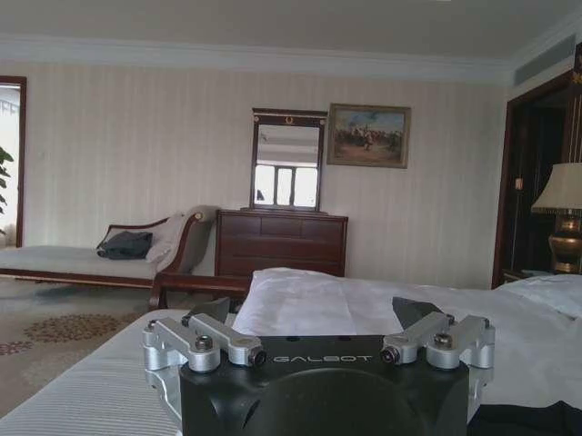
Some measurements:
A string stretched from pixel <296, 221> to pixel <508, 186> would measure 84 in.
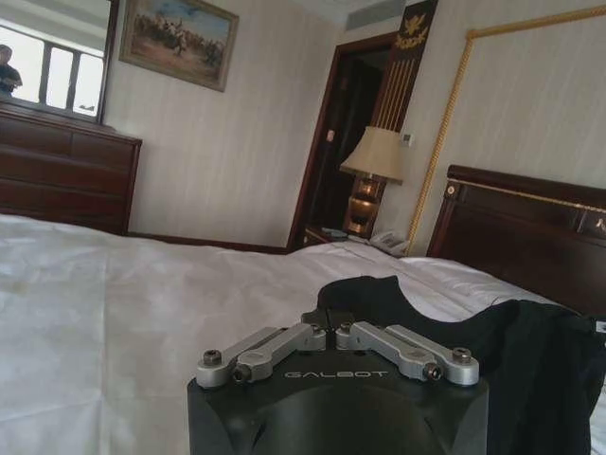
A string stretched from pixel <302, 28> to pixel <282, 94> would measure 23 in.
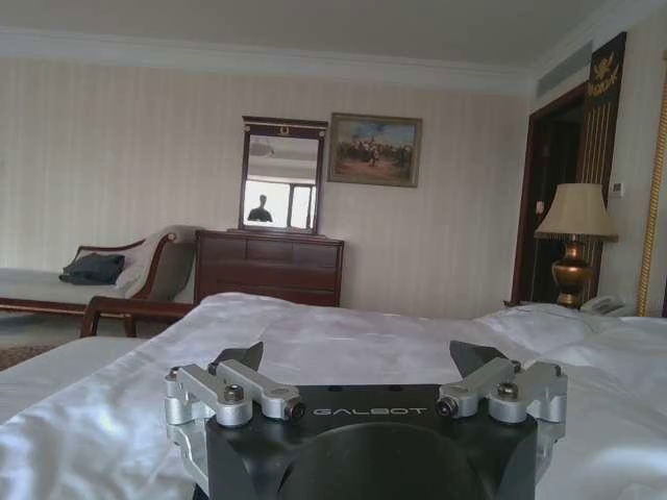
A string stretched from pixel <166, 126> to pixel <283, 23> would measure 55 in.
